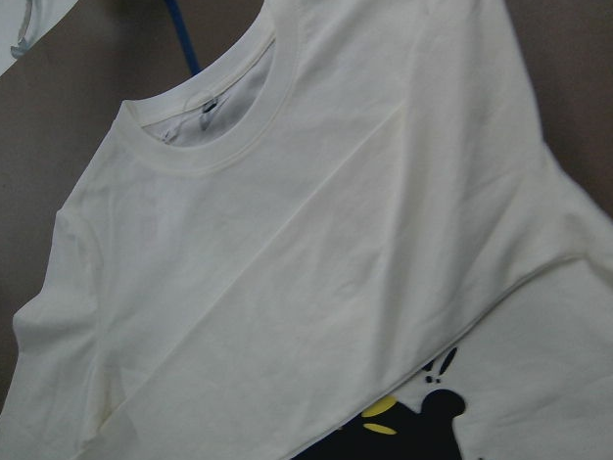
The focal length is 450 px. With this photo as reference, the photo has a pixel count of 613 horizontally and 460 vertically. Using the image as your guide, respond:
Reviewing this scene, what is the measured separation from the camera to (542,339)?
0.27m

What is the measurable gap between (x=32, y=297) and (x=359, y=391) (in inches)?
14.37

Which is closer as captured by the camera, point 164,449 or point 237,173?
point 237,173

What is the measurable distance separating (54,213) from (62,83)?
0.13 m

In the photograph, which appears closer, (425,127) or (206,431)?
(425,127)

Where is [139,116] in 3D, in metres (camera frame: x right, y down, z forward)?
(-0.154, -0.104, 0.419)

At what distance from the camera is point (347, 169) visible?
0.33 meters

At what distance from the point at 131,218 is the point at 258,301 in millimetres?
153

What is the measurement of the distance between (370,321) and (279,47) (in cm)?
22.3

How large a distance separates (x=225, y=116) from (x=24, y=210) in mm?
267

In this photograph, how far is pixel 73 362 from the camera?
449mm

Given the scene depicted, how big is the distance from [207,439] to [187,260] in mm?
150

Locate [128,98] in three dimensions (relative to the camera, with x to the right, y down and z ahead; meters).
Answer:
(-0.166, -0.123, 0.425)

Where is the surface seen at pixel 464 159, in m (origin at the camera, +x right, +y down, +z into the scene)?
(0.104, -0.047, 0.298)

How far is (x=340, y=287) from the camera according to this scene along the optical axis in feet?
1.09

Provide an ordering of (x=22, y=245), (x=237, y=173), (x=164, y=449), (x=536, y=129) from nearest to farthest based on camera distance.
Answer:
1. (x=536, y=129)
2. (x=237, y=173)
3. (x=164, y=449)
4. (x=22, y=245)

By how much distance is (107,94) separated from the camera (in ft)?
1.43

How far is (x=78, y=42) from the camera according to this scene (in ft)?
1.49

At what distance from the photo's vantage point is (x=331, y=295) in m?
0.34

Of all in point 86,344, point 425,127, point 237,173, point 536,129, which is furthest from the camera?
point 86,344

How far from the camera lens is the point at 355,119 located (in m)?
0.33

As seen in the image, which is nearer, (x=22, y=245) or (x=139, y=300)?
(x=139, y=300)

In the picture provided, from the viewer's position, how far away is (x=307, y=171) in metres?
0.35
